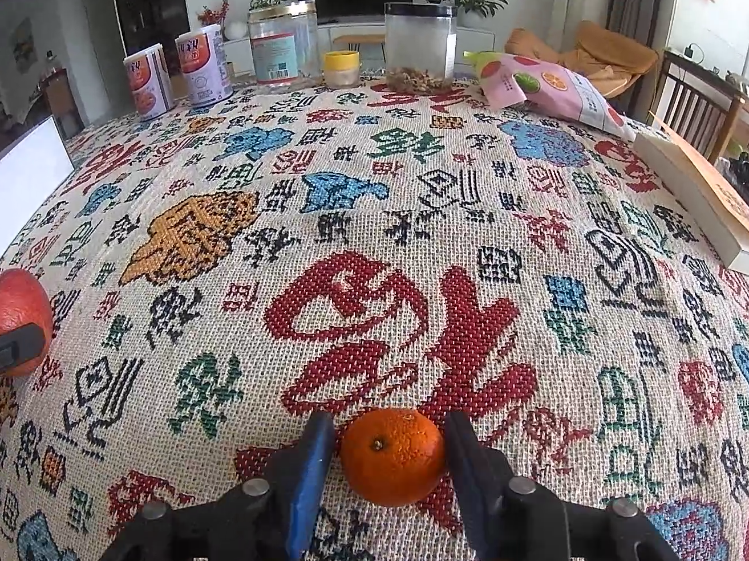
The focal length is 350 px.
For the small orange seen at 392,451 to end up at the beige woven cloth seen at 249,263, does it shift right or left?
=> Left.
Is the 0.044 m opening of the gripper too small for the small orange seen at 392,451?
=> No.
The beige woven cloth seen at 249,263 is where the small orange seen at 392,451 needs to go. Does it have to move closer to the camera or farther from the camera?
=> Farther.
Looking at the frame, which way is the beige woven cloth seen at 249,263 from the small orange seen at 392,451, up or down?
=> Up.
